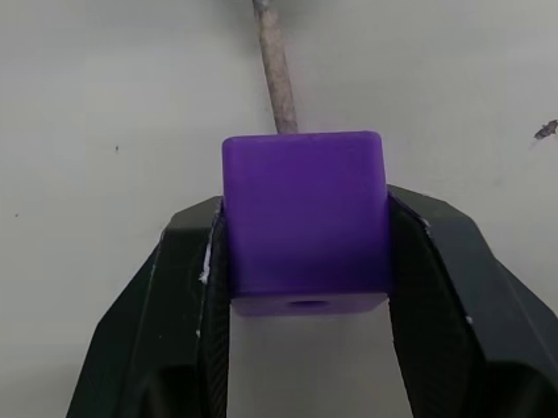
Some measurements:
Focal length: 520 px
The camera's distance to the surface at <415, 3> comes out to 12.5 cm.
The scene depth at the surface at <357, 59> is 11.9 cm.
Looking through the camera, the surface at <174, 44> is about 11.8 cm away.
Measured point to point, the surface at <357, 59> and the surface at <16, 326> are 9.3 cm apart.
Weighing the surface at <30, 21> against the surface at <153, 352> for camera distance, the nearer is the surface at <153, 352>.
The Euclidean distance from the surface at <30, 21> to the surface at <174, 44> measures 3.7 cm.
